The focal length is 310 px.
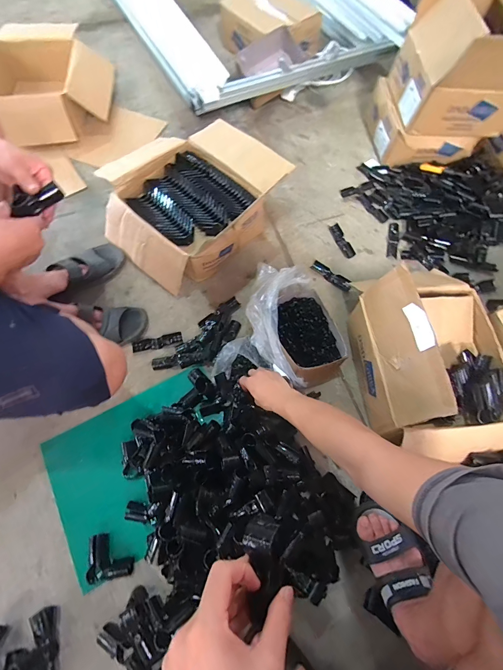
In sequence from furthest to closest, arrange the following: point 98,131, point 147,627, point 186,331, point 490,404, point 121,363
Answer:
point 98,131
point 186,331
point 490,404
point 147,627
point 121,363

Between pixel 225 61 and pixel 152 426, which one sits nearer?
pixel 152 426

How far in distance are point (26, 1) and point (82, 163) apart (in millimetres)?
1181

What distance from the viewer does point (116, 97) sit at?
1.164m

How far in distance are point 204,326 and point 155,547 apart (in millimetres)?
486

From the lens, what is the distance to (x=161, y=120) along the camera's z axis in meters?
1.124

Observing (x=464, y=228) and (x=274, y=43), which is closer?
(x=464, y=228)

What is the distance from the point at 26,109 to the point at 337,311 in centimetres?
112.5

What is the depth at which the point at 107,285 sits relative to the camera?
882 millimetres

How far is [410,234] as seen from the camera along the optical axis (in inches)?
36.86

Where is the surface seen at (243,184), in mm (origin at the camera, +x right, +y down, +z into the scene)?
(-24, -422, 876)

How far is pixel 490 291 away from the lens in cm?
91.5

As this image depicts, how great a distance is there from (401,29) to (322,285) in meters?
0.950

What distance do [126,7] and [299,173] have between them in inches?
40.53

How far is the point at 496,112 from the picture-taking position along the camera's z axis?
0.914 meters

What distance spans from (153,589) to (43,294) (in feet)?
2.240

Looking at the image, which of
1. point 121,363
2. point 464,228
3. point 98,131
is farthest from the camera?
point 98,131

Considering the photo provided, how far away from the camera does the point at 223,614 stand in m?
0.245

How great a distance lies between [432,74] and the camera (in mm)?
882

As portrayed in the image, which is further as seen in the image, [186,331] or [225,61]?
[225,61]

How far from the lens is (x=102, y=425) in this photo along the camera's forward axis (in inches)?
28.74

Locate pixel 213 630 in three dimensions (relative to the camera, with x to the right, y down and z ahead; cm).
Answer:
(-2.9, 22.3, 23.6)

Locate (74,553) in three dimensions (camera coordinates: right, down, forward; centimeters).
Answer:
(-35.7, 44.0, 63.0)
